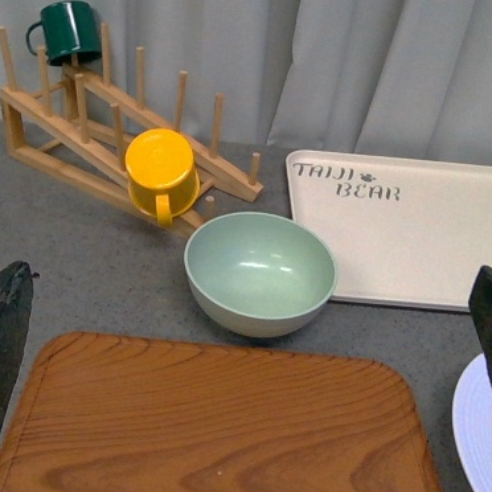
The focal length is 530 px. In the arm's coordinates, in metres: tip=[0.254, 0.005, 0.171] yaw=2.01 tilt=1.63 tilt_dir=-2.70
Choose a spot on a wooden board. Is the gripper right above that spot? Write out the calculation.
Wooden board: at (121, 414)
Spot straight below the gripper: below the image
Offset right in the image ~ -0.060 m
Offset up in the image ~ 0.188 m
Image right, in the arm's axes = (cos(yaw), sin(yaw)) = (cos(2.01), sin(2.01)) = (-0.425, 0.905)
Image up, in the arm's axes = (-sin(yaw), cos(yaw)) = (-0.905, -0.425)
Move = offset right * image right + offset up * image up = -0.060 * (-0.425, 0.905) + 0.188 * (-0.905, -0.425) = (-0.145, -0.134) m
Goal = tip + move = (0.254, 0.005) + (-0.145, -0.134) = (0.109, -0.129) m
Distance to move = sqrt((-0.145)**2 + (-0.134)**2) = 0.197 m
Lined up (within 0.02 m)? 0.197 >= 0.02, so no
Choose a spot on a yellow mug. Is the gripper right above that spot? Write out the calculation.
Yellow mug: at (164, 184)
Spot straight below the gripper: below the image
Offset right in the image ~ -0.037 m
Offset up in the image ~ 0.368 m
Image right, in the arm's axes = (cos(yaw), sin(yaw)) = (cos(2.01), sin(2.01)) = (-0.425, 0.905)
Image up, in the arm's axes = (-sin(yaw), cos(yaw)) = (-0.905, -0.425)
Move = offset right * image right + offset up * image up = -0.037 * (-0.425, 0.905) + 0.368 * (-0.905, -0.425) = (-0.317, -0.190) m
Goal = tip + move = (0.254, 0.005) + (-0.317, -0.190) = (-0.063, -0.185) m
Distance to move = sqrt((-0.317)**2 + (-0.190)**2) = 0.370 m
Lined up (within 0.02 m)? 0.370 >= 0.02, so no
